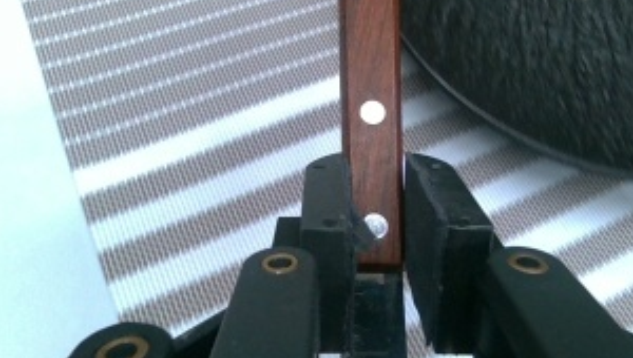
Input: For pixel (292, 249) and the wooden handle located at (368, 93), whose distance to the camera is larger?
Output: wooden handle located at (368, 93)
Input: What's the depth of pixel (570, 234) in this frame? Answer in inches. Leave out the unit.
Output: 6.6
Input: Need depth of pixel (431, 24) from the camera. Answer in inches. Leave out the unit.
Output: 7.2
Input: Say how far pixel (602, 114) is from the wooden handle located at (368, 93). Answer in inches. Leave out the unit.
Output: 4.7
